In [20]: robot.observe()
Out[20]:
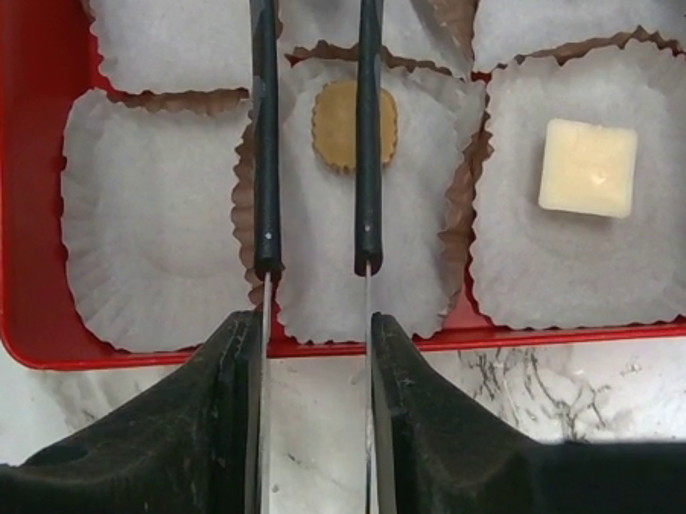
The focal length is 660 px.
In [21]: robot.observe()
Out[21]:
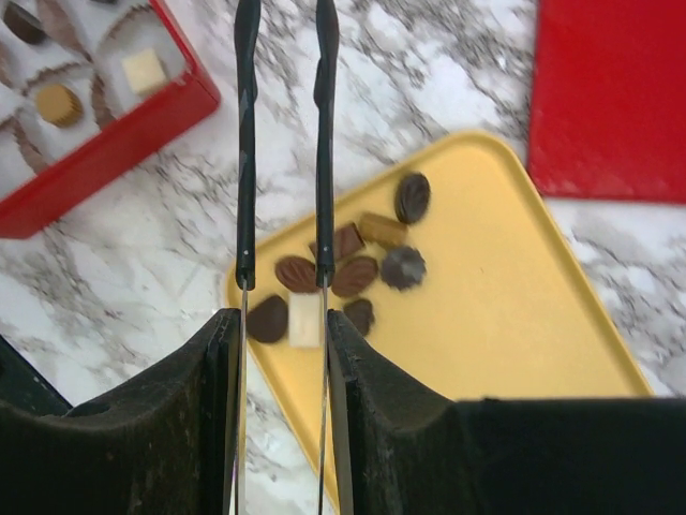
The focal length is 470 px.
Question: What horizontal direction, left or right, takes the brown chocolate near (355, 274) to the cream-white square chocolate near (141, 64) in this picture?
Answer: left

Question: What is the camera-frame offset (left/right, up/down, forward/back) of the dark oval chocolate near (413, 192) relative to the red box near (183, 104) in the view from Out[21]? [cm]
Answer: 15.3 right, 5.7 down, 0.4 forward

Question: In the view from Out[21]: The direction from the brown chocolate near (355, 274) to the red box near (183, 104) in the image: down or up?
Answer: up

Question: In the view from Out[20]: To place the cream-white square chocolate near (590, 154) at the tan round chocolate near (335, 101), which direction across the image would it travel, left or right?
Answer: left

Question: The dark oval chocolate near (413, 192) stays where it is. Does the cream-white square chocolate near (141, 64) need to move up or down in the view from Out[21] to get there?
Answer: down

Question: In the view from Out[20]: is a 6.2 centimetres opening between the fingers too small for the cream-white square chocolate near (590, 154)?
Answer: No

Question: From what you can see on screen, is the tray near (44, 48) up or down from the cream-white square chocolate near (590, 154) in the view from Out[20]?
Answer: up

